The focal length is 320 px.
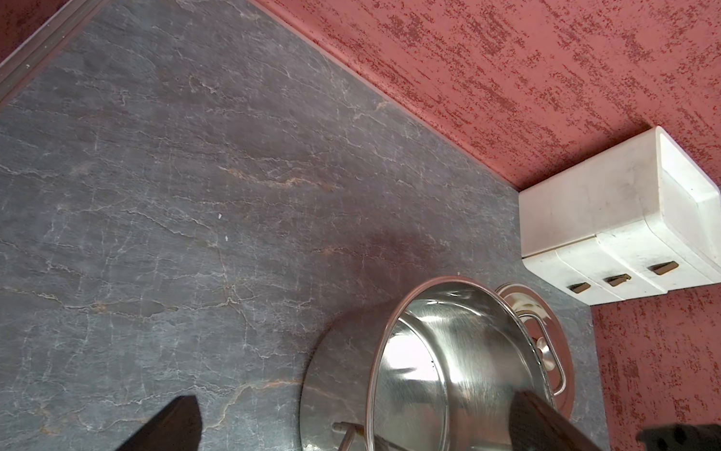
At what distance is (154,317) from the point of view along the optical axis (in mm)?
343

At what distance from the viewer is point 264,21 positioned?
0.558m

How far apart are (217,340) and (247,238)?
12.1 centimetres

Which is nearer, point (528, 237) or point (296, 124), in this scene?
point (296, 124)

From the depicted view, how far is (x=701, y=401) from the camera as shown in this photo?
65.5cm

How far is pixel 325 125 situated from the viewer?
556 millimetres

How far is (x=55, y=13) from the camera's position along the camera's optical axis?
1.405ft

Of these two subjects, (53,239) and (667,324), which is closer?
(53,239)

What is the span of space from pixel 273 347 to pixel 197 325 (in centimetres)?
9.1

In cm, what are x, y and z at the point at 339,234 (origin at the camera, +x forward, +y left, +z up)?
(50.0, 3.4, -1.3)

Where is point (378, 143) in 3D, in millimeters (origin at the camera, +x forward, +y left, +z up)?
(610, -32, 144)

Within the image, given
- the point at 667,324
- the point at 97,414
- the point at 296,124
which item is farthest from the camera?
the point at 667,324

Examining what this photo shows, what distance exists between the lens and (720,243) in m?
0.658

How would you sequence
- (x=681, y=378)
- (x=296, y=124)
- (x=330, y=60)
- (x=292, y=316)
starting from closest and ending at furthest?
1. (x=292, y=316)
2. (x=296, y=124)
3. (x=330, y=60)
4. (x=681, y=378)

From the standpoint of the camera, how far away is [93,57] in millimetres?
392

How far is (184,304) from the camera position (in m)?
0.361

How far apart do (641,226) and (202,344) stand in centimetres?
69.5

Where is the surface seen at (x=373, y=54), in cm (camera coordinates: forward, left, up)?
(63.3, -2.4, 31.2)

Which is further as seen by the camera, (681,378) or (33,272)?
(681,378)

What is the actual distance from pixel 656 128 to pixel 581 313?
0.413 metres

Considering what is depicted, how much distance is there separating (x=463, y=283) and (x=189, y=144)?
38.1 cm

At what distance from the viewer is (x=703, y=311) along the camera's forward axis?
0.702 meters

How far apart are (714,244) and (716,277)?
0.237 feet
